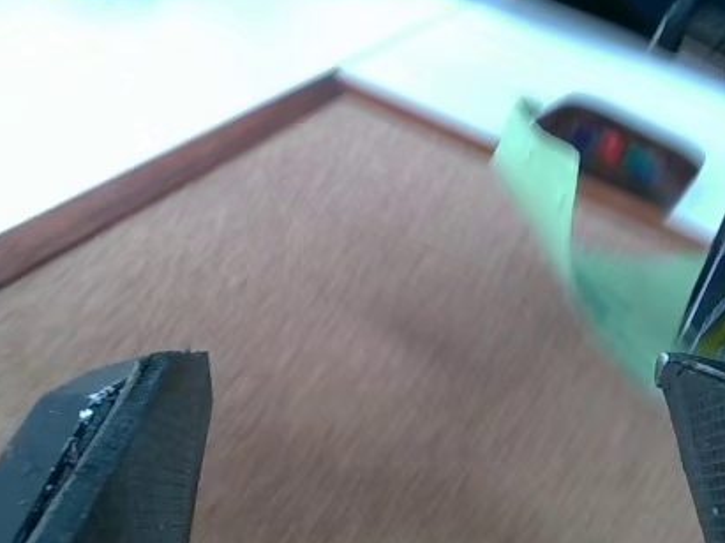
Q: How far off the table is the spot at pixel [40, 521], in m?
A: 0.08
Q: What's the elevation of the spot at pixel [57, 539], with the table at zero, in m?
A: 0.08
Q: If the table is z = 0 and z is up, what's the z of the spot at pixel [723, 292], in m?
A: 0.08
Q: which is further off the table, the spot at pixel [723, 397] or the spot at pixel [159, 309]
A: spot at pixel [723, 397]
